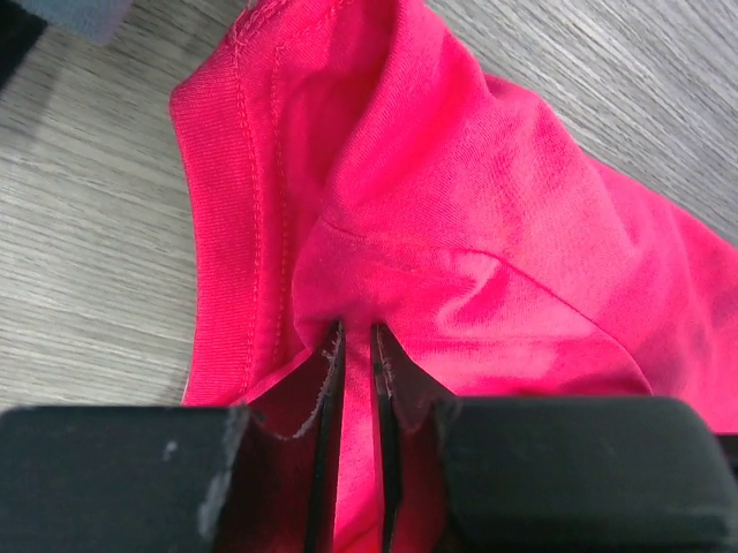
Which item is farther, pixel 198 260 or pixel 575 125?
pixel 575 125

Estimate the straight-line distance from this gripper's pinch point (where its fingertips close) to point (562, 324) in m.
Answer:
0.073

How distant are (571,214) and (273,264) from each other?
9.5 centimetres

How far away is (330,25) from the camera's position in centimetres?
11.6

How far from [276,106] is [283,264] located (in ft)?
0.145

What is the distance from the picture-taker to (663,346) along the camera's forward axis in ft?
0.637

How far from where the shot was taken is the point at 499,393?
6.72 inches

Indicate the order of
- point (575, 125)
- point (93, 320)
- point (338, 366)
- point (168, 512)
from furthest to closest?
point (575, 125), point (93, 320), point (338, 366), point (168, 512)

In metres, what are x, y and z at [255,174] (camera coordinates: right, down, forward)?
(-0.031, -0.029, 0.123)

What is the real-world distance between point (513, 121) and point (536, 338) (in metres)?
0.077

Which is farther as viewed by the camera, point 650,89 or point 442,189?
point 650,89

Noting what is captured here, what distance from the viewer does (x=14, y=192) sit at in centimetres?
11.3

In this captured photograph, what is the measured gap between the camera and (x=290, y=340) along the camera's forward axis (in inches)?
5.66

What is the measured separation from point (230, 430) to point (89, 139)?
112 mm

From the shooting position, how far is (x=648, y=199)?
6.71 inches

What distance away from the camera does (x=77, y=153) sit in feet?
0.376

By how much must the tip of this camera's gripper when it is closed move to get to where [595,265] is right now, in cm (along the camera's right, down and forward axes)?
(8.3, -2.3, 0.9)

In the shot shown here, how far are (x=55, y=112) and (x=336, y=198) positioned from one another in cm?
7.2

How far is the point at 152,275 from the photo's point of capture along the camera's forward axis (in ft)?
0.429

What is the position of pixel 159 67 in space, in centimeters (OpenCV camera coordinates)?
(-5.3, -5.4, 11.3)

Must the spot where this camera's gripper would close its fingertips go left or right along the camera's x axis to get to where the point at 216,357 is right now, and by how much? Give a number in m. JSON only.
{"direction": "left", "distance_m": 0.044}

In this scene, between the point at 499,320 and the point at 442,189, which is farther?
the point at 499,320

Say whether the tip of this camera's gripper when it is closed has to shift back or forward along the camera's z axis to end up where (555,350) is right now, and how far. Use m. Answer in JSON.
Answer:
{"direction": "forward", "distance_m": 0.021}

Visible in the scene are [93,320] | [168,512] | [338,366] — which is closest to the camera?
[168,512]

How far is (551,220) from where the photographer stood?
142 millimetres

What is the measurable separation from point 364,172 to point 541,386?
0.373 ft

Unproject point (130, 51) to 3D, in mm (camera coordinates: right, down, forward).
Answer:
(-59, -56, 110)
